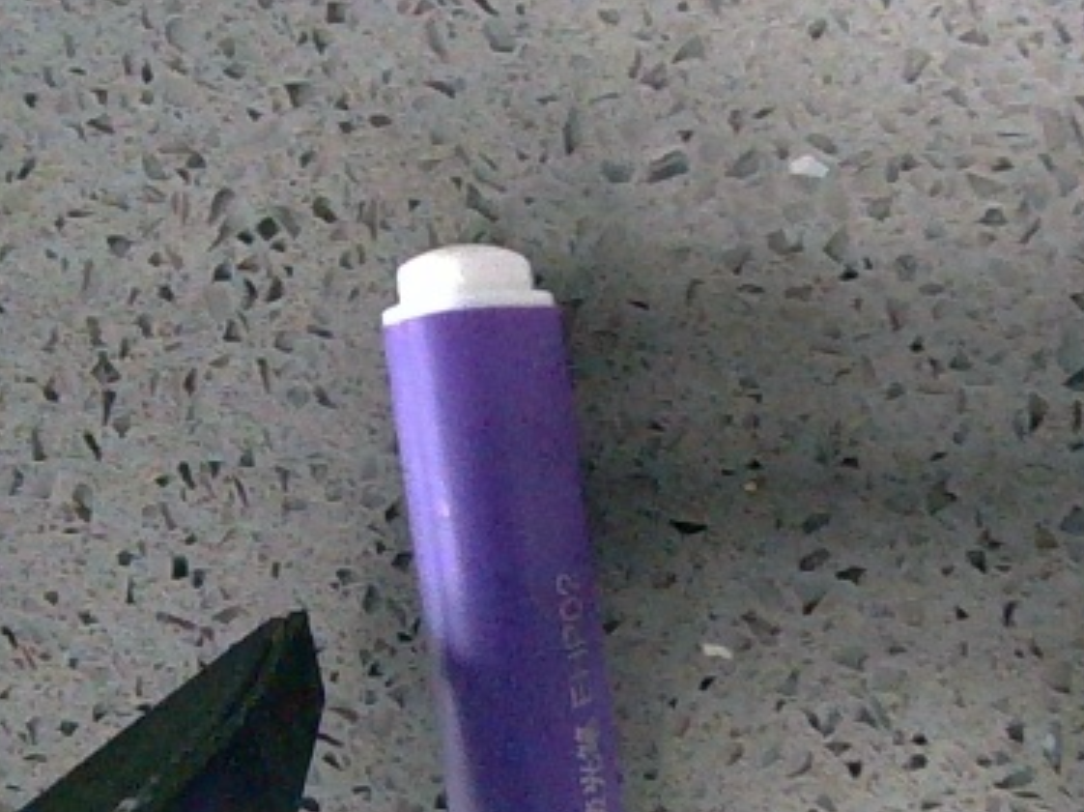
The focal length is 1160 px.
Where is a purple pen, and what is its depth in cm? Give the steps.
Location: (473, 337)
Edge pixels: (437, 688), (604, 666)
Span in the image = √((604 − 437)² + (688 − 666)²) = 168 px
Physical span ≈ 1.4 cm
Depth = focal length × physical span / span in the image = 1160 × 1.4 / 168 = 9.7 cm
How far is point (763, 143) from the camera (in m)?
0.107
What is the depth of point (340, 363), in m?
0.109
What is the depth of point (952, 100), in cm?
10.6
